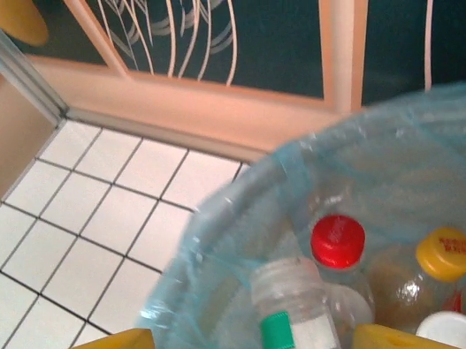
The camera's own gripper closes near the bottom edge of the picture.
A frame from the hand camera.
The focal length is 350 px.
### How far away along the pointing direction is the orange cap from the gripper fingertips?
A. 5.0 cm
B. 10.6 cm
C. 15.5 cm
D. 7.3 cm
B

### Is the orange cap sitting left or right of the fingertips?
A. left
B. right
B

